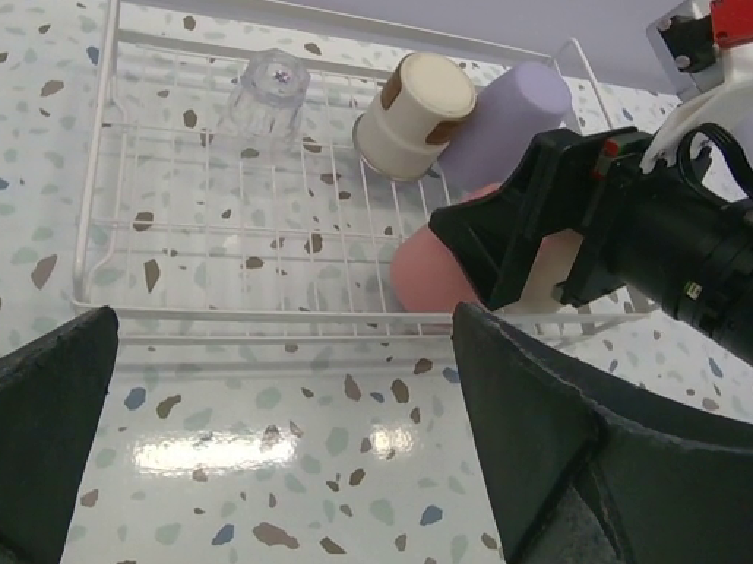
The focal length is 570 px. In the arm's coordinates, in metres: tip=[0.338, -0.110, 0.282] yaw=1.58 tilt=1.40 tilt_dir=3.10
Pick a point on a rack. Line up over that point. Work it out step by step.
Rack: at (255, 244)
Where the gripper would land: (177, 466)
Gap right in the picture ≈ 0.043 m
Gap up in the picture ≈ 0.171 m
Picture right, in the arm's axes = (cos(yaw), sin(yaw)) = (cos(1.58), sin(1.58)) = (-0.009, 1.000)
Picture up, in the arm's axes = (-sin(yaw), cos(yaw)) = (-1.000, -0.009)
Move = gap right × picture right + gap up × picture up = 0.043 × (-0.009, 1.000) + 0.171 × (-1.000, -0.009) = (-0.171, 0.041) m
Goal = tip + move = (0.338, -0.110) + (-0.171, 0.041) = (0.167, -0.069) m
Length of the move = √((-0.171)² + 0.041²) = 0.176 m
Already lined up (within 0.02 m)? 0.176 ≥ 0.02, so no
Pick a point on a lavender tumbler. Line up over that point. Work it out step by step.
Lavender tumbler: at (528, 100)
Where the gripper would land: (177, 466)
Gap right in the picture ≈ 0.216 m
Gap up in the picture ≈ 0.244 m
Picture right, in the arm's axes = (cos(yaw), sin(yaw)) = (cos(1.58), sin(1.58)) = (-0.009, 1.000)
Picture up, in the arm's axes = (-sin(yaw), cos(yaw)) = (-1.000, -0.009)
Move = gap right × picture right + gap up × picture up = 0.216 × (-0.009, 1.000) + 0.244 × (-1.000, -0.009) = (-0.246, 0.214) m
Goal = tip + move = (0.338, -0.110) + (-0.246, 0.214) = (0.092, 0.104) m
Length of the move = √((-0.246)² + 0.214²) = 0.326 m
Already lined up (within 0.02 m)? 0.326 ≥ 0.02, so no
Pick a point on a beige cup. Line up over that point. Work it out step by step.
Beige cup: at (427, 98)
Where the gripper would land: (177, 466)
Gap right in the picture ≈ 0.140 m
Gap up in the picture ≈ 0.240 m
Picture right, in the arm's axes = (cos(yaw), sin(yaw)) = (cos(1.58), sin(1.58)) = (-0.009, 1.000)
Picture up, in the arm's axes = (-sin(yaw), cos(yaw)) = (-1.000, -0.009)
Move = gap right × picture right + gap up × picture up = 0.140 × (-0.009, 1.000) + 0.240 × (-1.000, -0.009) = (-0.241, 0.138) m
Goal = tip + move = (0.338, -0.110) + (-0.241, 0.138) = (0.097, 0.028) m
Length of the move = √((-0.241)² + 0.138²) = 0.278 m
Already lined up (within 0.02 m)? 0.278 ≥ 0.02, so no
